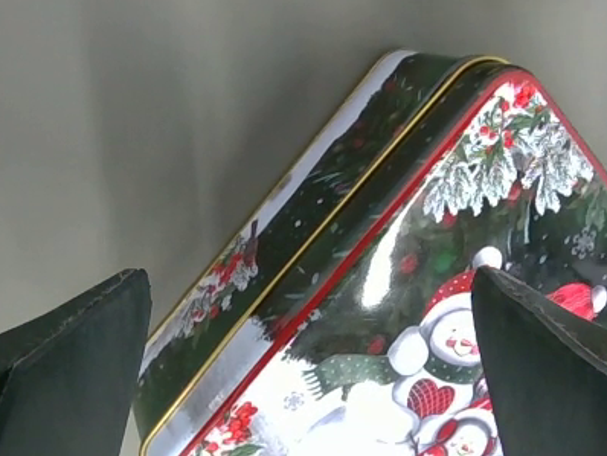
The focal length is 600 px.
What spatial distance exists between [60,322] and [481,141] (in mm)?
123

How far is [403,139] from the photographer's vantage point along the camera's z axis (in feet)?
0.59

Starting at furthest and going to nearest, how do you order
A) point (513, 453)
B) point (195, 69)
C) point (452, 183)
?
point (195, 69), point (452, 183), point (513, 453)

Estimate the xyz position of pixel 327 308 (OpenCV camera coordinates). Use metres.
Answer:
(0.007, 0.023, 0.170)

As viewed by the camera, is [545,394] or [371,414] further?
[371,414]

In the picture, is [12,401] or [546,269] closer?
[12,401]

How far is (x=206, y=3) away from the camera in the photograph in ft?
0.63

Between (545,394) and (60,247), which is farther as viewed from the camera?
(60,247)

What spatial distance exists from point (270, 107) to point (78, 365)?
12.8 centimetres

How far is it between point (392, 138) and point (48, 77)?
0.352 feet

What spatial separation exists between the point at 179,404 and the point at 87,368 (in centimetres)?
7.0

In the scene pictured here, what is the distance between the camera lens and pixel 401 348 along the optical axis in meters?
0.18

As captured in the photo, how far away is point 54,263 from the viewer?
19.8 centimetres

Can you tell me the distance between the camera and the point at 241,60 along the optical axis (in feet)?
0.67

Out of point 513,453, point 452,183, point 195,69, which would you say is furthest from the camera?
point 195,69

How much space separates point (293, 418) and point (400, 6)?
0.15 meters

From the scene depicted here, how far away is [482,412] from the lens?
20.8 centimetres

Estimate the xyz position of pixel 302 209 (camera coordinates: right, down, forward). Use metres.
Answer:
(0.000, -0.006, 0.196)

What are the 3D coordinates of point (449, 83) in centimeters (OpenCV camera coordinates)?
(4.4, -4.4, 17.9)

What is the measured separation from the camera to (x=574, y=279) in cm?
20.4

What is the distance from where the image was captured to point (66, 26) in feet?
0.58

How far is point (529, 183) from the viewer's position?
18.4cm
